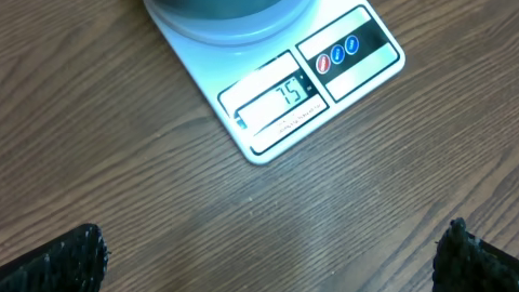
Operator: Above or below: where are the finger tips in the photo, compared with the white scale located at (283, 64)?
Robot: Below.
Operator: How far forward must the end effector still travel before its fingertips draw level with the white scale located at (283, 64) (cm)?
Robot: 19.2 centimeters.
